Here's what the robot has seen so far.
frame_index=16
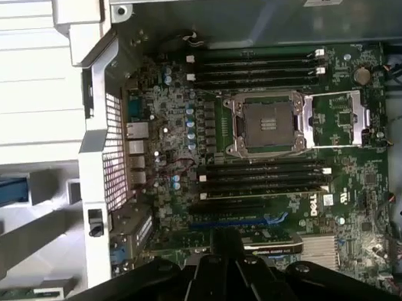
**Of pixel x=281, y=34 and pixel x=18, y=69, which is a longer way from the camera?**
pixel x=18, y=69

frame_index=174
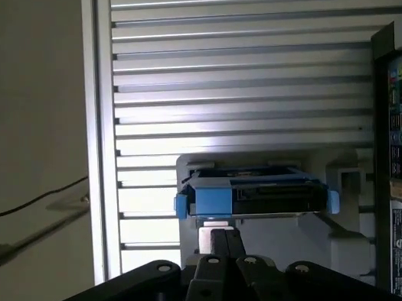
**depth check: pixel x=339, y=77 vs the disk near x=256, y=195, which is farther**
pixel x=339, y=77

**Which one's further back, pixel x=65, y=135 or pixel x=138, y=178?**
pixel x=65, y=135

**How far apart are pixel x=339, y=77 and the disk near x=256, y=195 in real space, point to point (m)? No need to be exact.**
0.22

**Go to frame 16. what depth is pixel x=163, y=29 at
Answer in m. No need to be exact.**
0.27

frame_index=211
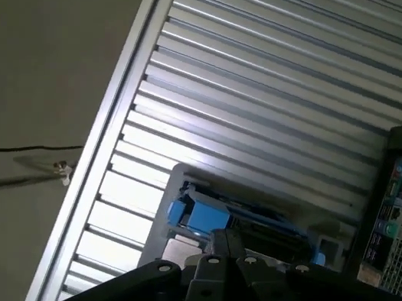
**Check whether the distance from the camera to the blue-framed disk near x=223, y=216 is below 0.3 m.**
Yes

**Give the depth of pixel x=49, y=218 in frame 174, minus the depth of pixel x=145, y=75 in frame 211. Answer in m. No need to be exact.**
0.82

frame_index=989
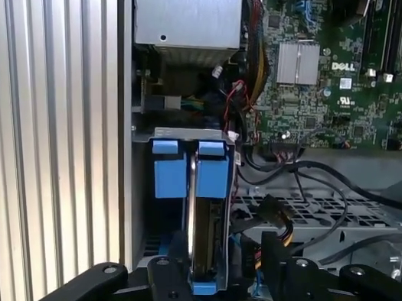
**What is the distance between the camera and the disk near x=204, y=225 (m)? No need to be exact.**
0.22

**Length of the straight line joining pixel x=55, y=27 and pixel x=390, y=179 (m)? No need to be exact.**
0.44

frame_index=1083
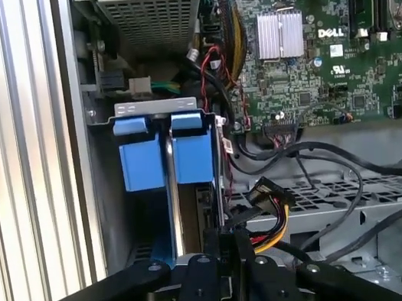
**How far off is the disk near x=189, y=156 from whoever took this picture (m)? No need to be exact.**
0.17

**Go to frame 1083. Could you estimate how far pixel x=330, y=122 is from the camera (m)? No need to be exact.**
0.31

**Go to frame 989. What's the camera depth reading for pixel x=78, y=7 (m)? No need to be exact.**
0.33

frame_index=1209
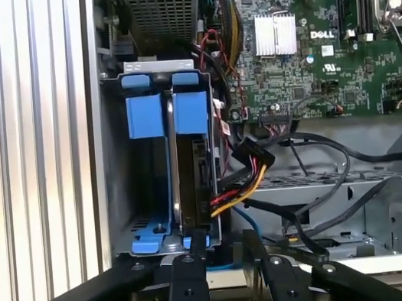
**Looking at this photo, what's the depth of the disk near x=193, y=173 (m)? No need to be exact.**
0.20

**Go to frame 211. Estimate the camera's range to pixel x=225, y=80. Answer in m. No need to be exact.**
0.38

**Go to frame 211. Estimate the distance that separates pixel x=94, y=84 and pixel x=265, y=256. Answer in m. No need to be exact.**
1.10

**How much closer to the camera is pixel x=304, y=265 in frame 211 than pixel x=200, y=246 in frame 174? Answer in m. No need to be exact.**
0.24

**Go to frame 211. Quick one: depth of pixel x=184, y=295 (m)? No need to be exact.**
0.11

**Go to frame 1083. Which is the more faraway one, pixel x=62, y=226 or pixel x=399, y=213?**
pixel x=62, y=226

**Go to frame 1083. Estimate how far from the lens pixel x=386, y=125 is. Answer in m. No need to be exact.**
0.33

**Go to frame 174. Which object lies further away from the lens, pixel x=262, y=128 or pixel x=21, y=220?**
pixel x=21, y=220

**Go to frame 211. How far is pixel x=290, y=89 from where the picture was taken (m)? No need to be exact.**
0.38

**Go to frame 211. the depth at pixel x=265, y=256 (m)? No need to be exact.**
0.22

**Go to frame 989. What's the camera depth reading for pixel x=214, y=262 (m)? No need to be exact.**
0.22

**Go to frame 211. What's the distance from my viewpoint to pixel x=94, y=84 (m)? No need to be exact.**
1.17

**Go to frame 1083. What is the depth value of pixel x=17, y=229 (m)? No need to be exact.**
0.32

